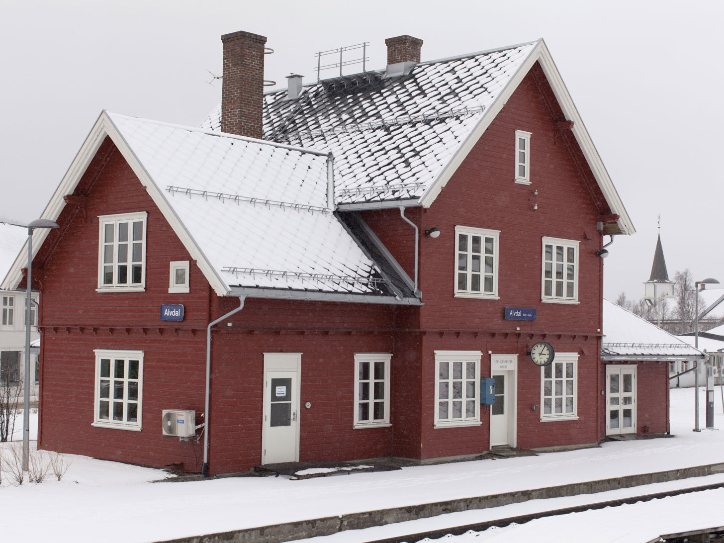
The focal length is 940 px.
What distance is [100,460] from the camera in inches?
744

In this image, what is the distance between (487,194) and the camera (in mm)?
21171

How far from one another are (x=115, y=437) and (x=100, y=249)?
3821mm

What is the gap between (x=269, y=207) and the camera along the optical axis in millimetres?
19608

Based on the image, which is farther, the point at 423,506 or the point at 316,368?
the point at 316,368

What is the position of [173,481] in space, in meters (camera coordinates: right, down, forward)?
(-3.26, 3.63, 16.35)

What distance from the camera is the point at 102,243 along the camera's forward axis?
63.6 feet

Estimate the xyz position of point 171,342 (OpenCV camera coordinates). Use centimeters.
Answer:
(-363, 136, 1798)

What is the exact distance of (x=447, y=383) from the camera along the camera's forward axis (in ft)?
66.5

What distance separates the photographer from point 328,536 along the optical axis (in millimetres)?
12867

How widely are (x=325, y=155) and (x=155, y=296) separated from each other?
20.4 feet

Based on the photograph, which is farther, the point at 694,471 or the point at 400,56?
the point at 400,56

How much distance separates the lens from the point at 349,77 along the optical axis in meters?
26.2

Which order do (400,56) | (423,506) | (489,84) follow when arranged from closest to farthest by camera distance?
(423,506)
(489,84)
(400,56)

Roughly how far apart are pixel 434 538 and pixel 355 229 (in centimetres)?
922

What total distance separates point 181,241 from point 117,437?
14.3 ft

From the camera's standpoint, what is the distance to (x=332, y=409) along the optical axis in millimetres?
19004

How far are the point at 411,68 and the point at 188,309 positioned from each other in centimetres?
1060

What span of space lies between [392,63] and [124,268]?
1027cm

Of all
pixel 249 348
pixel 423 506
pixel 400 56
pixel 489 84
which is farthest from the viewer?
pixel 400 56

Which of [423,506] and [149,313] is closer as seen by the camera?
[423,506]

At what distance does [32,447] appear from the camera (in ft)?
68.2

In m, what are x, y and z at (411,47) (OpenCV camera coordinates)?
(1.37, -6.14, 25.86)
